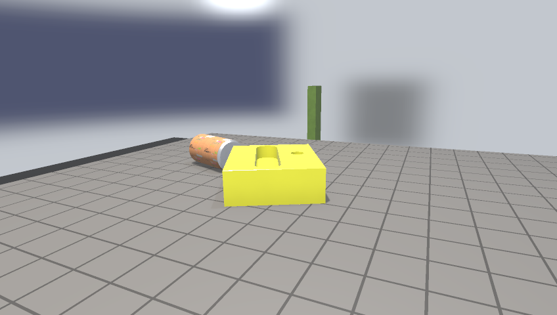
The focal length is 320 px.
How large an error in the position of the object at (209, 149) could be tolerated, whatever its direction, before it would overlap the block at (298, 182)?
11 mm
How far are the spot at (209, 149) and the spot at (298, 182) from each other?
261 mm
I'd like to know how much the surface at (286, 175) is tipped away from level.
90°
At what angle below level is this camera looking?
14°
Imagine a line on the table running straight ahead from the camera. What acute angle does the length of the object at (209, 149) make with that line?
44°
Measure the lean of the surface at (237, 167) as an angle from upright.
90°
